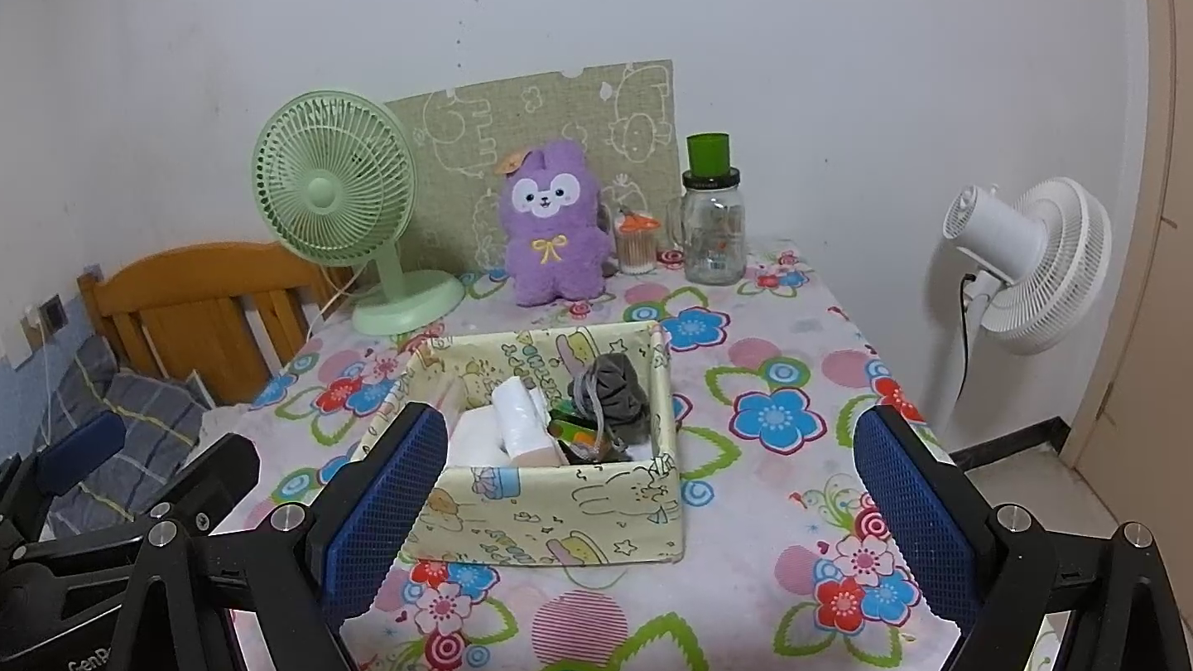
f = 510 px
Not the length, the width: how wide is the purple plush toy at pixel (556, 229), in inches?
About 4.9 in, judging by the image.
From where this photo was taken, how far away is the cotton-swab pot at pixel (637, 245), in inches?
Depth: 26.9 in.
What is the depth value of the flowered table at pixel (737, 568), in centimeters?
27.7 cm.
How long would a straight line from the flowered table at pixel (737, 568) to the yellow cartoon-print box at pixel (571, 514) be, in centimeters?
roughly 11.2 cm
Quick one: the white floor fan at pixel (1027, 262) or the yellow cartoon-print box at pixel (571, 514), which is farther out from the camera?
The white floor fan, by depth.
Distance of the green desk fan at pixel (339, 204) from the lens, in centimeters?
49.2 cm from the camera.
